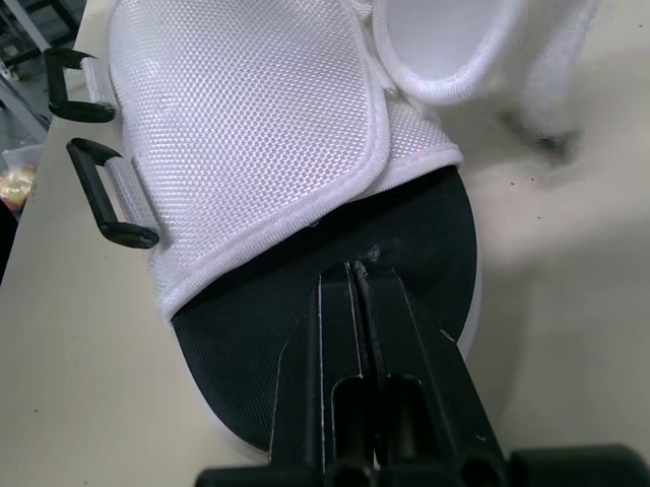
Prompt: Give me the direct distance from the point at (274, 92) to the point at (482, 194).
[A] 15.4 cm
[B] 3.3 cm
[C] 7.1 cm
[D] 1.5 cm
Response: [C]

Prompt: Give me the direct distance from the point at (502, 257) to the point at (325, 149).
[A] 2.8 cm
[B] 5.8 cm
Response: [B]

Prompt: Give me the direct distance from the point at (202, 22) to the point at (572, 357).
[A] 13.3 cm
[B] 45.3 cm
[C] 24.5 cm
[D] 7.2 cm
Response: [A]

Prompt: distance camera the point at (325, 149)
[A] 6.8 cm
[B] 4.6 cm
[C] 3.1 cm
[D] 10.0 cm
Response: [D]

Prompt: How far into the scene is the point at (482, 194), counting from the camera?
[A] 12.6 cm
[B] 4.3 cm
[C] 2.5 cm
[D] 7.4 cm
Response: [A]

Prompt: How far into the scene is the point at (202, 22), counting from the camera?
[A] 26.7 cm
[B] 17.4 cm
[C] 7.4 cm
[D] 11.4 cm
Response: [D]

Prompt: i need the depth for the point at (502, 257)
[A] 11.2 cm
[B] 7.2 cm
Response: [A]

